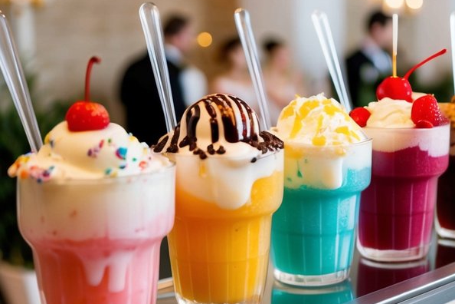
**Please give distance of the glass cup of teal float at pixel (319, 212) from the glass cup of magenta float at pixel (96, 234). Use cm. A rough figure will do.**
Approximately 23 cm.

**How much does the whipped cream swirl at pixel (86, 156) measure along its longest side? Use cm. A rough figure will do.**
Maybe 9 cm.

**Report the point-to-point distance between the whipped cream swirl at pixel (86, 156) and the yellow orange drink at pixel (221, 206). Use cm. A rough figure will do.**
My estimate is 12 cm.

